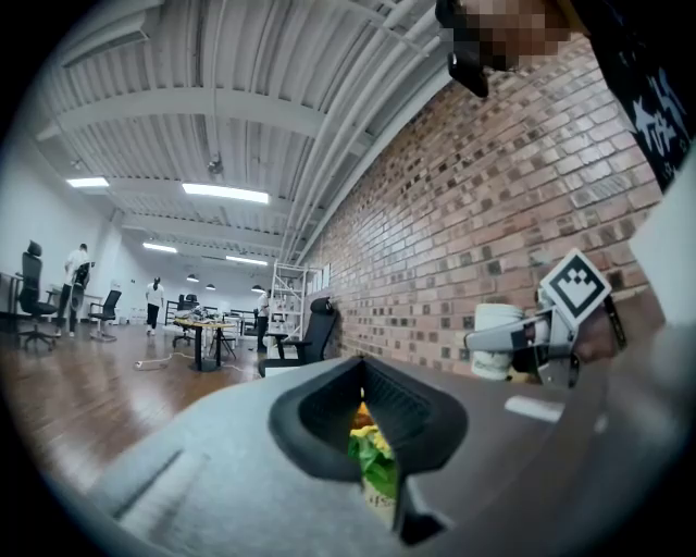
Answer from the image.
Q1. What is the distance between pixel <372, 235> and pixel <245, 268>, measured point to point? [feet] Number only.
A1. 15.2

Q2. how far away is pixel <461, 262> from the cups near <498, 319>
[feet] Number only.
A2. 1.5

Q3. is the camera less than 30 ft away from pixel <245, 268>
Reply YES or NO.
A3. YES

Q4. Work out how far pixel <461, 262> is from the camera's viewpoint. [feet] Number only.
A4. 1.8

